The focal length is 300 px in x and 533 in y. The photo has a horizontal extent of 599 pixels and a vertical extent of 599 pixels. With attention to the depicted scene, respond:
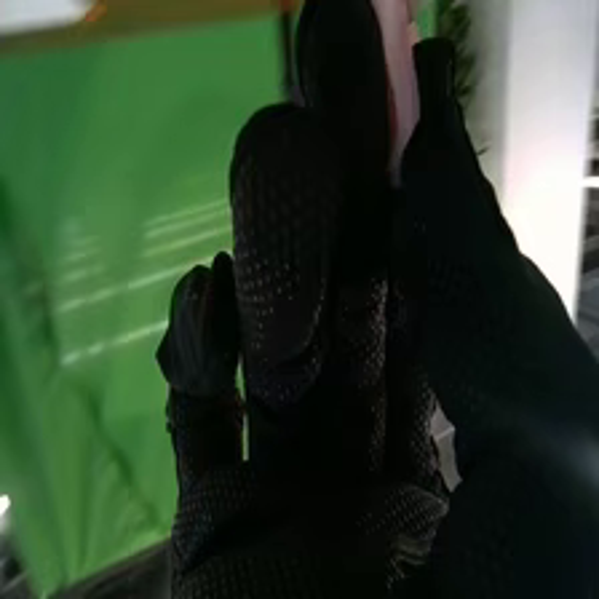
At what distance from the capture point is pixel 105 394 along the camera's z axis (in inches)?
45.94

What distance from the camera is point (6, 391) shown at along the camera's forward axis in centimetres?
104.4

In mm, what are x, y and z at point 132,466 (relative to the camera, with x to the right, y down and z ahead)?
(-708, 397, 1250)

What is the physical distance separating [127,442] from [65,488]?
0.798ft

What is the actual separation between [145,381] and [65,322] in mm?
293

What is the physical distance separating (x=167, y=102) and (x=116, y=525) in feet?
3.31

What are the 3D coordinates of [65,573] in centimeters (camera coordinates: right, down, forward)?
(-99.3, 65.2, 125.6)

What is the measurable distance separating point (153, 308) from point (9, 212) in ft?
1.49

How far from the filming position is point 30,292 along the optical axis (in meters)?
1.02

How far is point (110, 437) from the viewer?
1206mm

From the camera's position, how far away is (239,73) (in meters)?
1.13

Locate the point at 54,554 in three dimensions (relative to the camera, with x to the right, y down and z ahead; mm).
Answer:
(-1010, 591, 1223)

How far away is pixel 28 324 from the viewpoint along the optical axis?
1.04 metres

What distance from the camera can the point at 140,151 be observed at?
1.05 metres

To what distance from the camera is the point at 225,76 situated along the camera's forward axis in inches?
43.73

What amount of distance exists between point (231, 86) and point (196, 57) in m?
0.13

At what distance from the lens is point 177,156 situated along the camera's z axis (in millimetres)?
1094

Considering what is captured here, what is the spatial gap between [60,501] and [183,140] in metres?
0.94
